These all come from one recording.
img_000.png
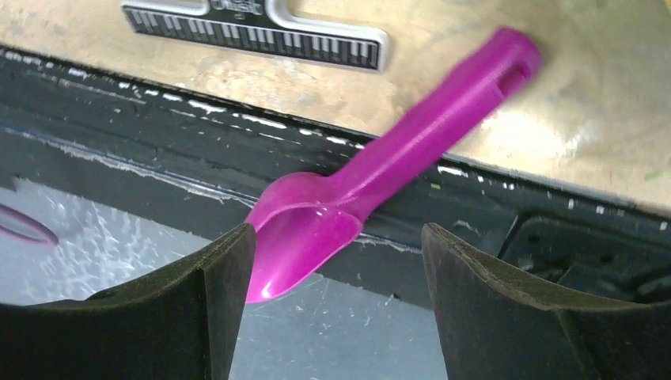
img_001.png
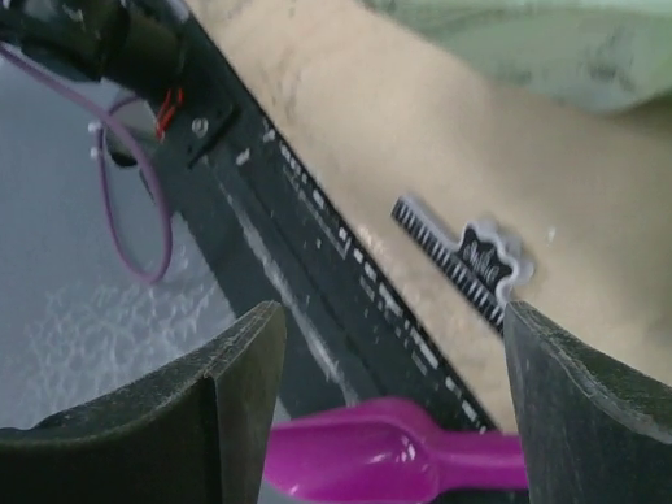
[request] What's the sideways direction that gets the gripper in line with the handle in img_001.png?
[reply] right
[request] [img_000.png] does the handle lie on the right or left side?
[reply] right
